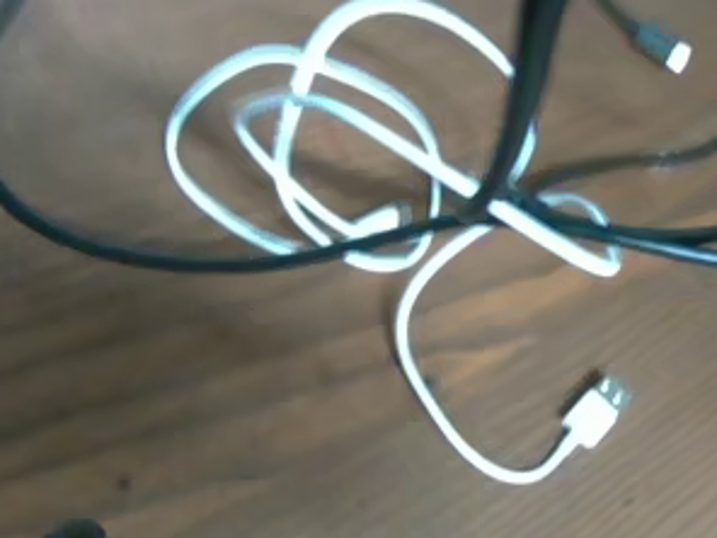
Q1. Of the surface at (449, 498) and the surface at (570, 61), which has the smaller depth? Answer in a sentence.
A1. It looks like the surface at (449, 498) is nearer.

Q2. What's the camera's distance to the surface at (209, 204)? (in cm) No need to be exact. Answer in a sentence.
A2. It's about 27 centimetres away.

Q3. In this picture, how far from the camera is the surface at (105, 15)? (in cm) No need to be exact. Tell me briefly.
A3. Looks like 30 centimetres.

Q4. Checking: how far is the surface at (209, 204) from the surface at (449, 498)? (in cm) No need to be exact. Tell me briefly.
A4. Around 12 centimetres, point to point.

